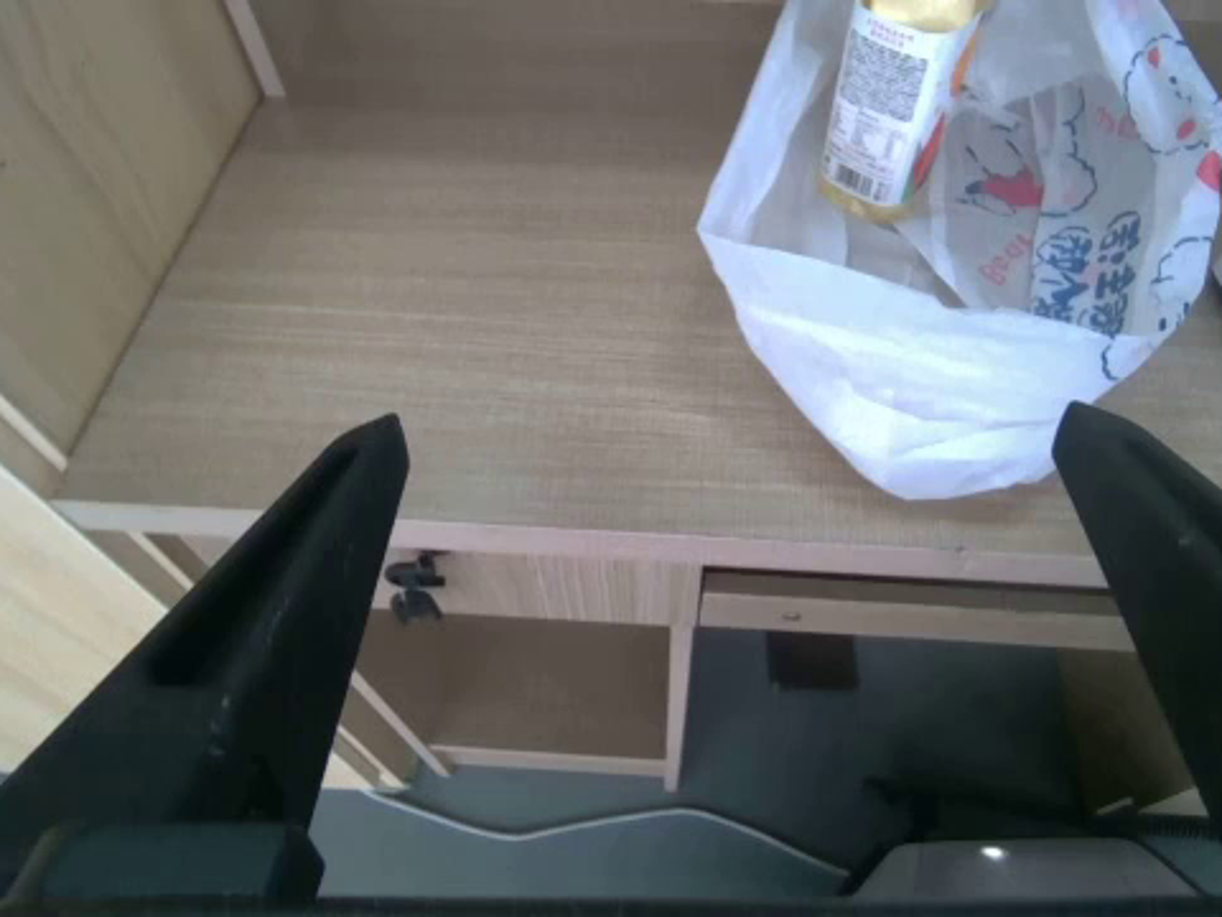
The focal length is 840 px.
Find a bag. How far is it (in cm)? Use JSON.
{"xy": [981, 281], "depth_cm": 47.3}
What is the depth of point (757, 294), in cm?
38.1
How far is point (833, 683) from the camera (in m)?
1.06
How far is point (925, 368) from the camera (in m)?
0.36
